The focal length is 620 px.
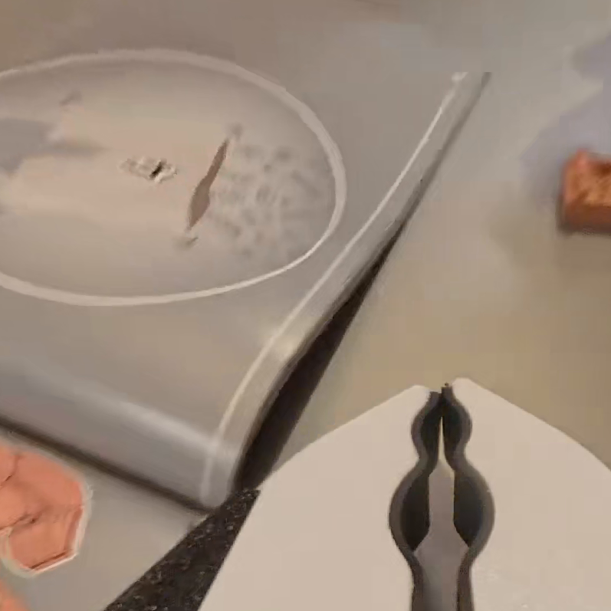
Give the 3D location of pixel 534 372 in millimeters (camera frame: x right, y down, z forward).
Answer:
(68, 20, 173)

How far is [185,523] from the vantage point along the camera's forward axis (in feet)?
0.53

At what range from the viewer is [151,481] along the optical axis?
0.16 m

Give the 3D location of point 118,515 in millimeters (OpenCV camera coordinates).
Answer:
(-45, 54, 161)

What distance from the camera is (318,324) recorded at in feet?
0.55

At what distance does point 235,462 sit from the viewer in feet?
0.48

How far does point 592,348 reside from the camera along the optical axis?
0.17 meters

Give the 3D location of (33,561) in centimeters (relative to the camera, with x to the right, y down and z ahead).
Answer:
(-6.2, 6.2, 15.5)

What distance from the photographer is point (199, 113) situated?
0.736 feet

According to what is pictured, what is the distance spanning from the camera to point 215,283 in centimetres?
17.7

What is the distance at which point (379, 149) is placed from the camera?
0.21 m

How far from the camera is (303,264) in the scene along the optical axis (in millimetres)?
186
